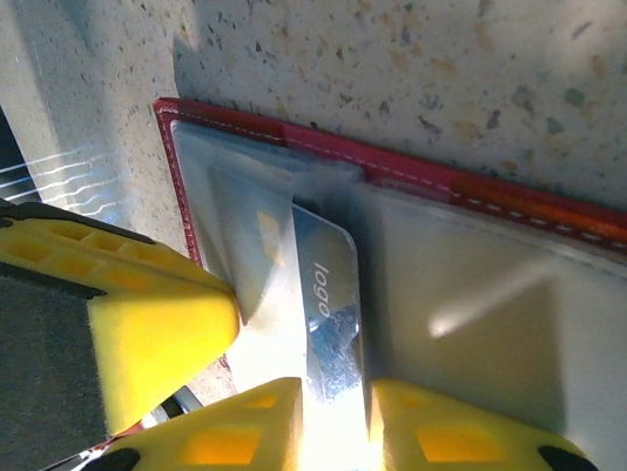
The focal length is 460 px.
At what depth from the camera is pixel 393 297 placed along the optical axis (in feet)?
0.266

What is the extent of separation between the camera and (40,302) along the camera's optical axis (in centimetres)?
9.8

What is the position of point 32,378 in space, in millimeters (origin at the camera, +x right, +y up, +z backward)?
(-61, -31, -102)

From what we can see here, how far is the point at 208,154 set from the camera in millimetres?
112

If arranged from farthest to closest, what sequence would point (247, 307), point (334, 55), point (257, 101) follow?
point (247, 307) > point (257, 101) > point (334, 55)

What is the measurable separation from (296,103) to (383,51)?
1.03 inches

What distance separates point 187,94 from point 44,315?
6.6cm

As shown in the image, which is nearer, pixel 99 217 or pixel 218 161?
pixel 218 161

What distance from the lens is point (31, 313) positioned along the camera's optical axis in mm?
98

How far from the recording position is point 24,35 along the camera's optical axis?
10.53 inches

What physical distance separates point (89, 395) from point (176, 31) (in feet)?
0.296

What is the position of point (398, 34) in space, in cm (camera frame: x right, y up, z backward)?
(1.2, 2.9, -6.5)

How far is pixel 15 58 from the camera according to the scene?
1.042 ft

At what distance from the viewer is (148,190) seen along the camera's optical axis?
193 mm

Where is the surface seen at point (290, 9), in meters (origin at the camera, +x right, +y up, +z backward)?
(-0.004, 0.040, -0.081)

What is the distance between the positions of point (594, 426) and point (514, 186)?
34 mm

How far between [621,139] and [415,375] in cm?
5.5

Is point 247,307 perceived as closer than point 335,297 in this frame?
No

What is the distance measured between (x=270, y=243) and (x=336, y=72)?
0.041 meters

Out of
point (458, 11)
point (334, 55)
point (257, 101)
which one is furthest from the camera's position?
point (257, 101)

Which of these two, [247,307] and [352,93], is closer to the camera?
[352,93]

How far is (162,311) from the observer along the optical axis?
110mm

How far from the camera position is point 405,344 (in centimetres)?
8.4
